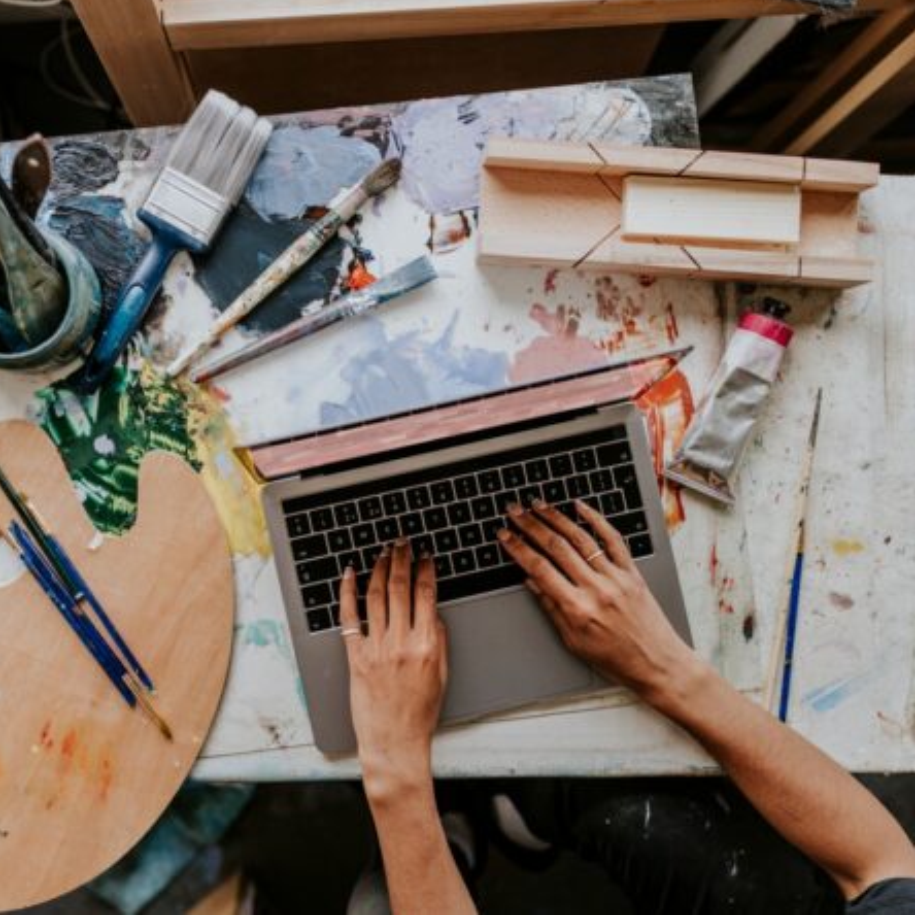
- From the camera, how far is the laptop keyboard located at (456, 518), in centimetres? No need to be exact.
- 86 centimetres
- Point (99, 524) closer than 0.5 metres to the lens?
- no
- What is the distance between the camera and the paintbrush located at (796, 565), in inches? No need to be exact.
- 35 inches
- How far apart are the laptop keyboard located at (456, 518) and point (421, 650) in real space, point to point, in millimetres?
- 101 millimetres
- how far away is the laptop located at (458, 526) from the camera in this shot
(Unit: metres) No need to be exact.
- 0.86 metres
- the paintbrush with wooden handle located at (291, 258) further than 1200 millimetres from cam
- no
